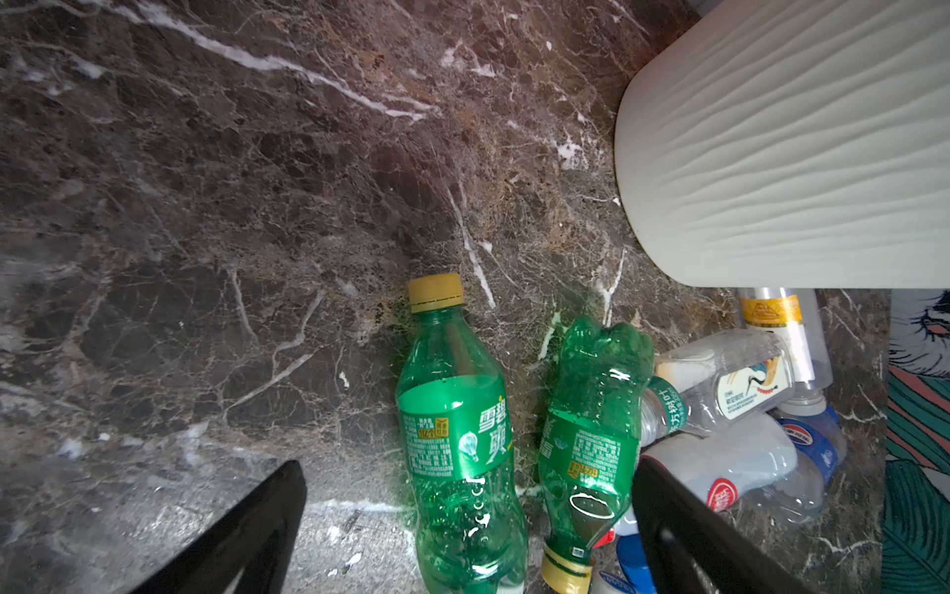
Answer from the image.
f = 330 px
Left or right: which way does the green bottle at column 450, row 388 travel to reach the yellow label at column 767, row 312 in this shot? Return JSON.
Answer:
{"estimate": "right"}
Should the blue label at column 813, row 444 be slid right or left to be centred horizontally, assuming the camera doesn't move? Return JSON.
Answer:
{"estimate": "left"}
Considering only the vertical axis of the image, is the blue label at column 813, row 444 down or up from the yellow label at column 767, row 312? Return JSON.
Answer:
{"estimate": "down"}
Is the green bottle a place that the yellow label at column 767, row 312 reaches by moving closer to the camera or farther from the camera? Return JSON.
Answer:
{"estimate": "closer"}
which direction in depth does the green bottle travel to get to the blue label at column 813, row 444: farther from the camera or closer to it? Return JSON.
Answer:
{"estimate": "farther"}
